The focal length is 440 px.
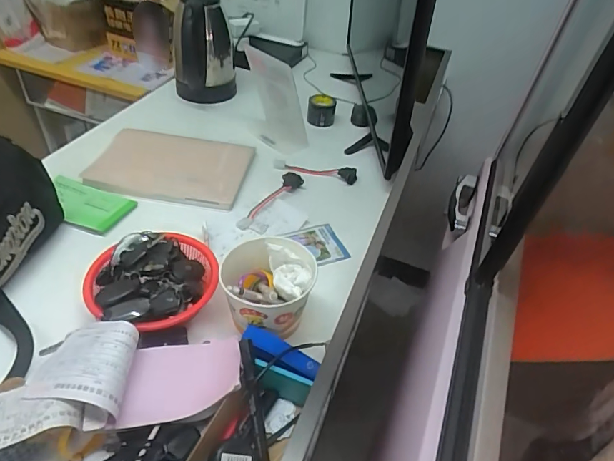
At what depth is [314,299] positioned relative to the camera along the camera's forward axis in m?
0.68

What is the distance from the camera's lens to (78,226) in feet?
2.41

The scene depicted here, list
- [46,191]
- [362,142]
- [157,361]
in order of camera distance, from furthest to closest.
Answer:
[362,142]
[46,191]
[157,361]

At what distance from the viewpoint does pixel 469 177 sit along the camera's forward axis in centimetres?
90.0

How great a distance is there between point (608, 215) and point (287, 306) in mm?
906

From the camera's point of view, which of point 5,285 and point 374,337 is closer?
point 5,285

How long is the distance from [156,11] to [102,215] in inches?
28.28

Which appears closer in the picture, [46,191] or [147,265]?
[147,265]

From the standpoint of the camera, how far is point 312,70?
4.614ft

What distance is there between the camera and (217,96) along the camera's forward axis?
3.646 feet

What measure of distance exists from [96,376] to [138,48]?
1.23 m

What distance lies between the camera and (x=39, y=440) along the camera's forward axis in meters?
0.45

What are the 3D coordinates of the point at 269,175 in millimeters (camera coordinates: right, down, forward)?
(-75, -110, 876)

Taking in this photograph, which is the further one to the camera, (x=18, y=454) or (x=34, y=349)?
(x=34, y=349)

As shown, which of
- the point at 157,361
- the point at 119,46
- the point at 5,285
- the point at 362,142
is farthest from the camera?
the point at 119,46

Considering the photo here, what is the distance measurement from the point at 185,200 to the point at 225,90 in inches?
17.75

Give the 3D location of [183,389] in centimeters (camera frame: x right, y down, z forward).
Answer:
(-15.7, 20.1, 55.5)

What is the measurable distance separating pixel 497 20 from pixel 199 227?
92.6cm

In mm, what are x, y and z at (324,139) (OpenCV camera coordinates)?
(43, -220, 1054)

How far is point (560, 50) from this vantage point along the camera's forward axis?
2.360ft

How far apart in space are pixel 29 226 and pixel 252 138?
1.673 ft

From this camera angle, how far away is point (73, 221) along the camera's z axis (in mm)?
743

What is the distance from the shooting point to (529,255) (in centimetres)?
115.5
